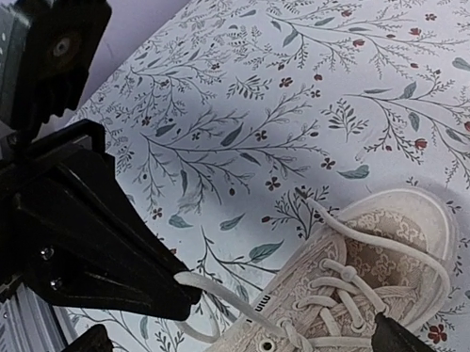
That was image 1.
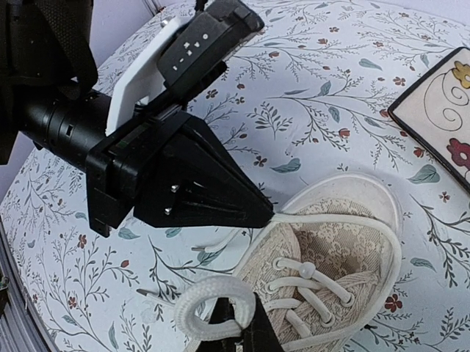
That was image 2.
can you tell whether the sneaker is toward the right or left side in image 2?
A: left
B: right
B
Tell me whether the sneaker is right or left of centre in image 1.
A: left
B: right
B
